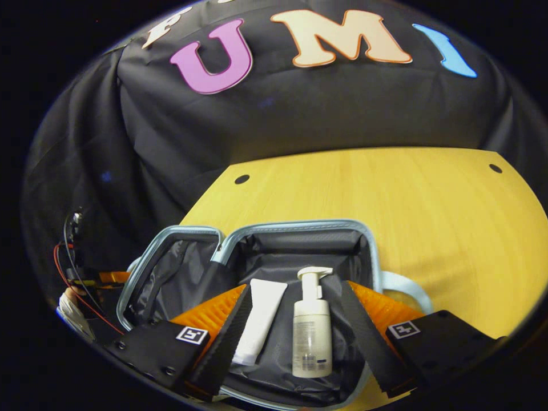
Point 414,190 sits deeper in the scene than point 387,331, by eleven inches.
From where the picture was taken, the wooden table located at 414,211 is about twelve inches away.
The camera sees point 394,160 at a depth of eighteen inches.
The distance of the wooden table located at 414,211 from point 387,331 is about fourteen inches.
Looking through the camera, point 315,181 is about nineteen inches away.
